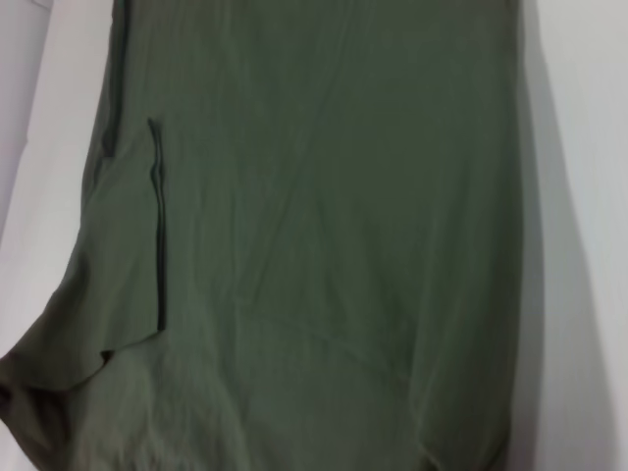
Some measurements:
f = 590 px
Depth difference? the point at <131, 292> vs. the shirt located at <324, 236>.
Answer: It's 0.143 m deeper.
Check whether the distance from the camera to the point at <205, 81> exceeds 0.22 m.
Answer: yes
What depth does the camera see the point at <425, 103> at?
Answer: It's 0.265 m away.
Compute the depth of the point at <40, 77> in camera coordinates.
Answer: I'd estimate 0.864 m.
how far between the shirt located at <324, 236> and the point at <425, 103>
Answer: Roughly 0.082 m.
